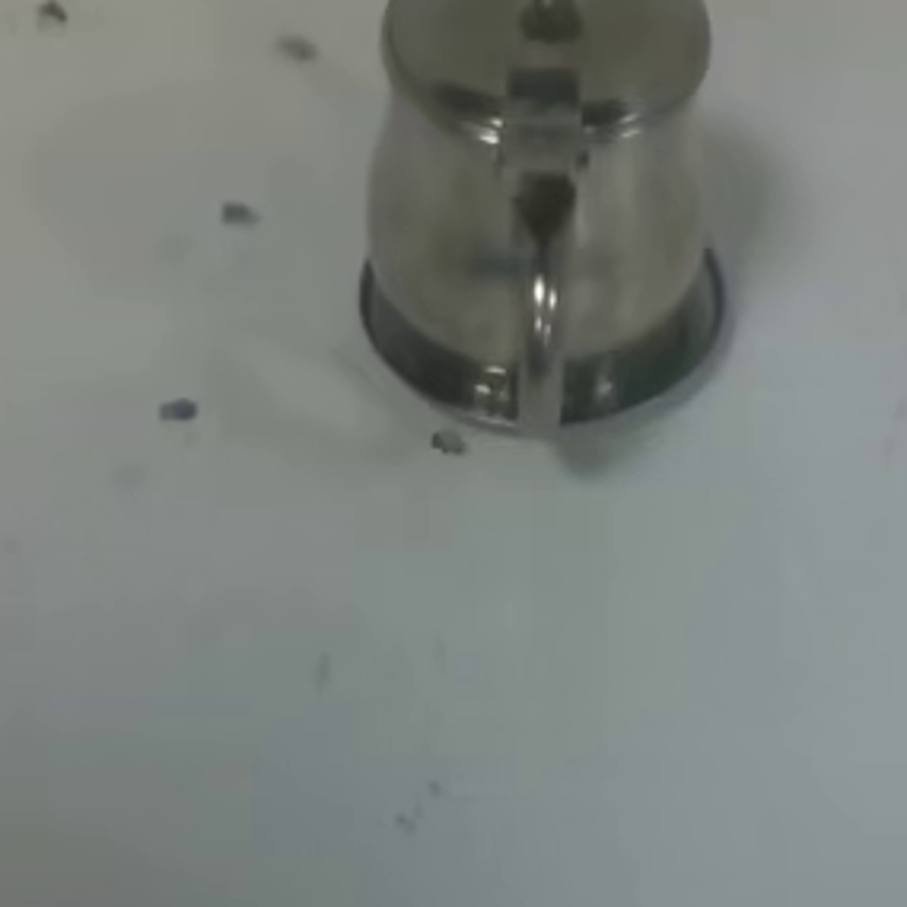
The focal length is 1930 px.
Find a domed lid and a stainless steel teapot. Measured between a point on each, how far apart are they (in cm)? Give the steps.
Domed lid: pixel (552, 11), depth ≈ 42.8 cm
Stainless steel teapot: pixel (542, 284), depth ≈ 44.8 cm
Offset in the image plane ≈ 5.7 cm
Depth offset = 44.8 - 42.8 = 2.0 cm
Total distance = √(offset in the image plane² + depth offset²) = √(5.7² + 2.0²) = 6.0 cm
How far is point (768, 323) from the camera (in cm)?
50.5
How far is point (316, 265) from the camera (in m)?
0.519
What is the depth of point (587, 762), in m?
0.426
